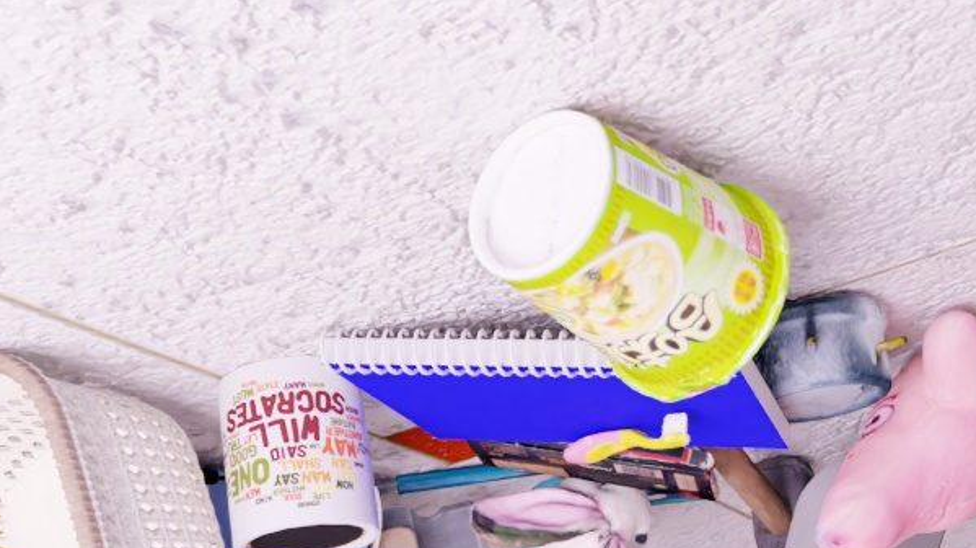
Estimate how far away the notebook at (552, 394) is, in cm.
78.0
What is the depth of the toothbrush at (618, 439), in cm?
80.5
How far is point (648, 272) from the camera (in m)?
0.557
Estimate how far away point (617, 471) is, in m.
0.898
